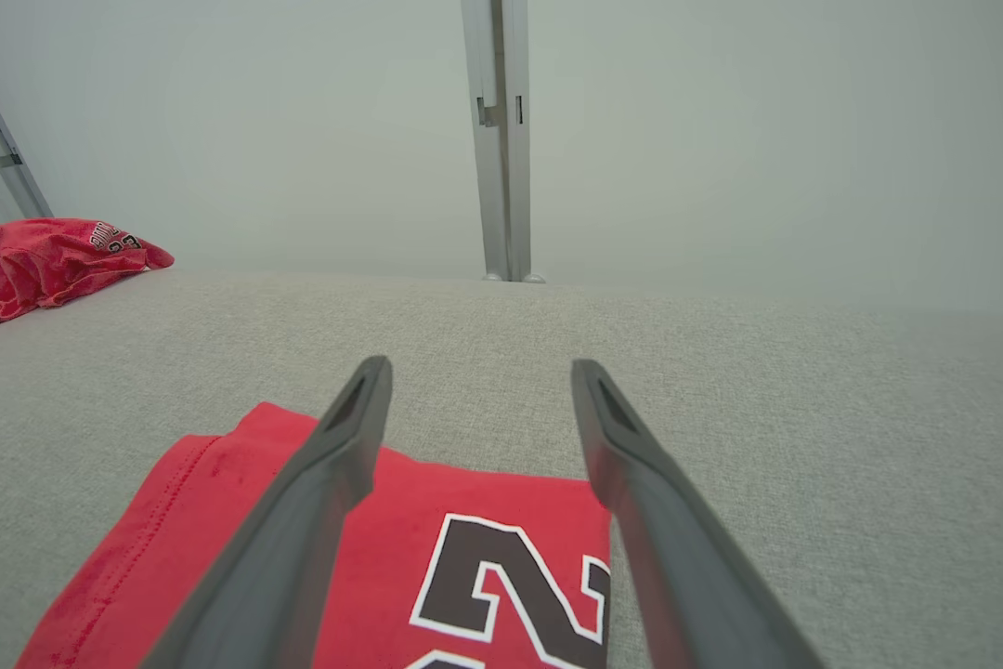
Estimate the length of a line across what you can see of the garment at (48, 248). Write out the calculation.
True size ≈ 10.3 cm
Opposite edges: (38, 219), (66, 301)
Apparent size = √((66 − 38)² + (301 − 219)²) = 87 px
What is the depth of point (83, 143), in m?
0.857
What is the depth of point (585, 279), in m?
0.724
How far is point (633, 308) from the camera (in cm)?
37.8
